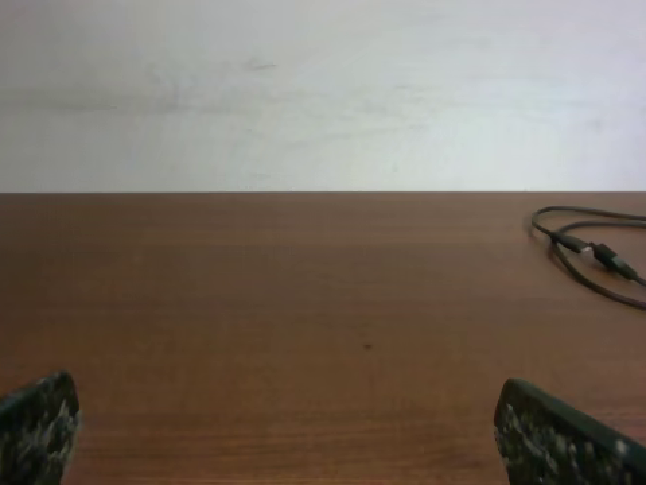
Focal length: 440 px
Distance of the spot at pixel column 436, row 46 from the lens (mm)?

Approximately 545mm

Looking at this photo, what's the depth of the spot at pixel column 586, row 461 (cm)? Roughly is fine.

Approximately 7cm

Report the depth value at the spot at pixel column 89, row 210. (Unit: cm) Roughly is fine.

Approximately 56cm

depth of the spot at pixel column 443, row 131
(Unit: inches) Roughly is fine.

Approximately 24in

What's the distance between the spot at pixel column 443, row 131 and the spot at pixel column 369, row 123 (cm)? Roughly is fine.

Approximately 10cm

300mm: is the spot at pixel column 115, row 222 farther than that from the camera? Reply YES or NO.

YES

